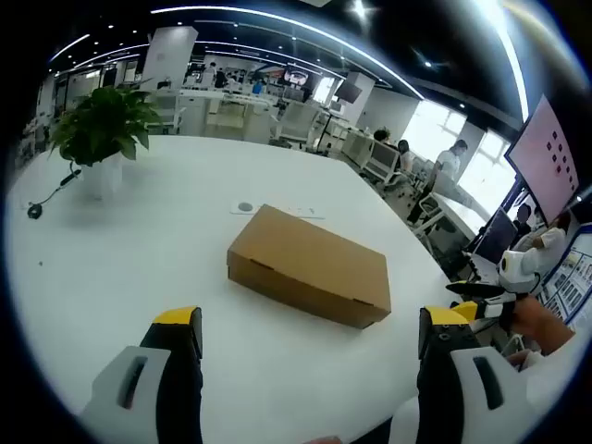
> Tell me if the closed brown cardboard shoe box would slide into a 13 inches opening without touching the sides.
yes
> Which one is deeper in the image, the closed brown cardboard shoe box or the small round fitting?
the small round fitting
